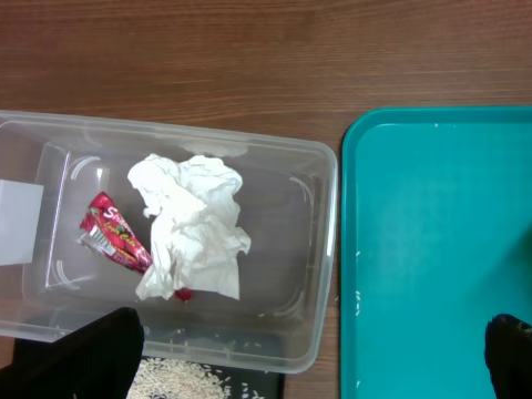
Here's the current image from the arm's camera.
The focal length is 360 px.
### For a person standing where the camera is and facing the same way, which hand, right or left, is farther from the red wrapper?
right

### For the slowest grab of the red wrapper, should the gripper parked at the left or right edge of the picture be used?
right

